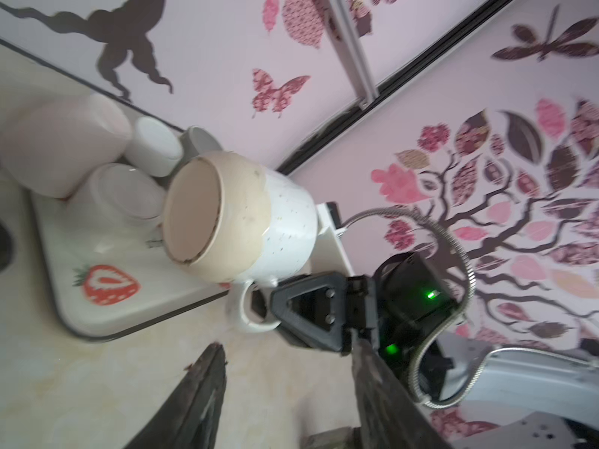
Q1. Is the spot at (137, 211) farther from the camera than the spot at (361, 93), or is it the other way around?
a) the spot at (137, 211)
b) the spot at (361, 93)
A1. b

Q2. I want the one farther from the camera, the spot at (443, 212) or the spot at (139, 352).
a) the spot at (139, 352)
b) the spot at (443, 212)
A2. b

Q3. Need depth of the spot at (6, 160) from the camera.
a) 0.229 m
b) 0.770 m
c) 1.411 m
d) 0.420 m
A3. a

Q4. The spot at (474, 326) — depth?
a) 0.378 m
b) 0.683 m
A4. b

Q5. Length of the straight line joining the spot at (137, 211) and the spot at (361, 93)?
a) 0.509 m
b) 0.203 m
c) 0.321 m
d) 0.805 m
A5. d

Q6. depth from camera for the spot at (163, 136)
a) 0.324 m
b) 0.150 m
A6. a

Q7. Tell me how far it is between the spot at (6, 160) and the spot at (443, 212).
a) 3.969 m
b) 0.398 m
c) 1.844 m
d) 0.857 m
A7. d

